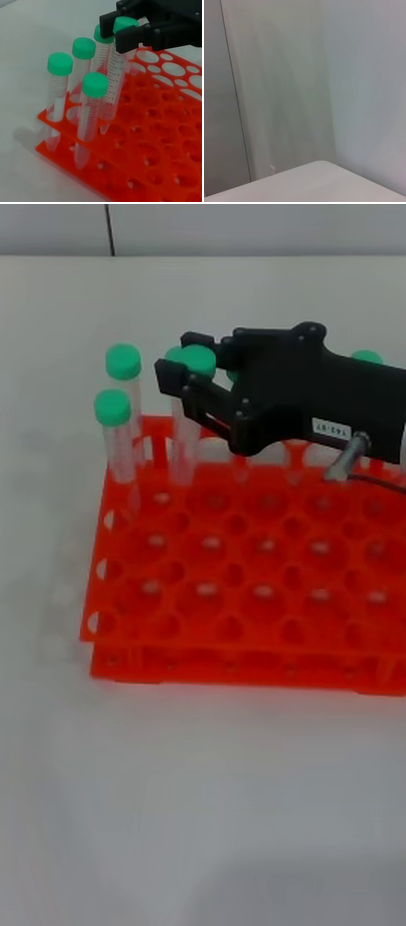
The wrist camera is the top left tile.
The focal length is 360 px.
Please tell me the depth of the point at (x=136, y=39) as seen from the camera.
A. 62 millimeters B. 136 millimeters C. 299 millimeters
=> C
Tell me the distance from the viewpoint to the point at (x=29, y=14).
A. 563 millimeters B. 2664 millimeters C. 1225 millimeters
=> A
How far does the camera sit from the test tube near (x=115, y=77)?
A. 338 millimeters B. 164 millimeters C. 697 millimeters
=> A
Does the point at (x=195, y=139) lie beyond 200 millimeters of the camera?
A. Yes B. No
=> A
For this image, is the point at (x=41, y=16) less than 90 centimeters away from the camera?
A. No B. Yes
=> B
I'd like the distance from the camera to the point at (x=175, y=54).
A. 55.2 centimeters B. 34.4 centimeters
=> A
